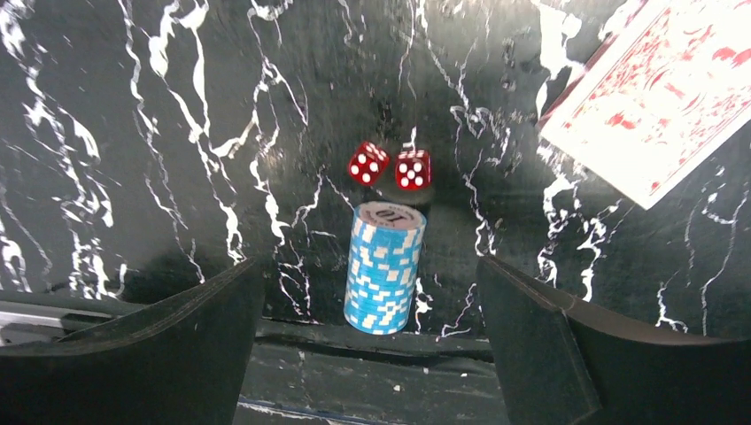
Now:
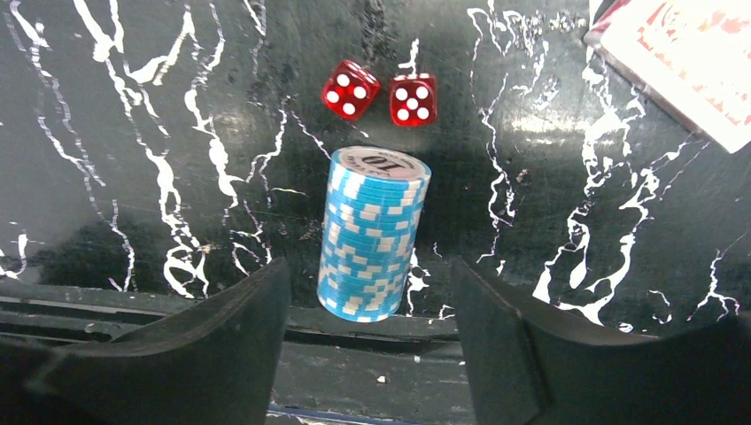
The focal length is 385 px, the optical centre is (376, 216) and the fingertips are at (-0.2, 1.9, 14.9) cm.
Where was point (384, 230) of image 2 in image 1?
[391, 265]
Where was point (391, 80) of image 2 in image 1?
[397, 156]
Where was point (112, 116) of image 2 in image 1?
[197, 179]
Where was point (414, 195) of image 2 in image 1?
[412, 239]
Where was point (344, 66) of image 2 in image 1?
[363, 148]
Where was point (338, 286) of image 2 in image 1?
[359, 306]
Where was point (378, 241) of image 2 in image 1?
[387, 273]
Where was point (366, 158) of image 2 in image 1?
[379, 211]
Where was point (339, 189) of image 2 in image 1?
[359, 235]
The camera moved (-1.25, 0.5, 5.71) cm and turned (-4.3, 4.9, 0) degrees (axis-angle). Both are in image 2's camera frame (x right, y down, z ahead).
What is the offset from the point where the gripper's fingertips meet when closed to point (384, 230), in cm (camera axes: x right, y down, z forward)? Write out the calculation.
Match in image 1: (391, 265)
Lens distortion: small
With the camera's turn undone = (391, 265) rotated by (4.3, -4.9, 0) degrees = (358, 236)
Shift in x = 358 - 384 = -26 px
Pixels from centre = 358 - 376 = -18 px
Depth = (focal length × move right - pixels from centre × move ahead) / shift = (385 × (-1.25) - (-18) × 5.71) / (-26) = (-481.25 - (-102.78)) / (-26) = -378.47 / (-26) = 14.6 cm
Right of the camera = (x - centre x) × depth / focal length = (384 - 376) × 14.6 / 385 = 0.3 cm
Down from the camera = (y - centre y) × depth / focal length = (230 - 216) × 14.6 / 385 = 0.5 cm
Offset = (right, down, depth) - fingertips = (0.3, 0.5, 14.6) - (-0.2, 1.9, 14.9) = (0.5, -1.4, -0.3) cm
Between the fingers? maybe
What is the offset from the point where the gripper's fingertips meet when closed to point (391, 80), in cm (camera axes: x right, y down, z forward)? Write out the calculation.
Match in image 1: (397, 156)
Lens distortion: small
With the camera's turn undone = (397, 156) rotated by (4.3, -4.9, 0) degrees = (364, 126)
Shift in y = 126 - 80 = 46 px
Pixels from centre = 126 - 216 = -90 px
Depth = (focal length × move down - pixels from centre × move ahead) / shift = (385 × 0.5 - (-90) × 5.71) / 46 = (192.5 - (-513.9)) / 46 = 706.4 / 46 = 15.4 cm
Right of the camera = (x - centre x) × depth / focal length = (391 - 376) × 15.4 / 385 = 0.6 cm
Down from the camera = (y - centre y) × depth / focal length = (80 - 216) × 15.4 / 385 = -5.4 cm
Offset = (right, down, depth) - fingertips = (0.6, -5.4, 15.4) - (-0.2, 1.9, 14.9) = (0.8, -7.3, 0.5) cm
Between the fingers? no
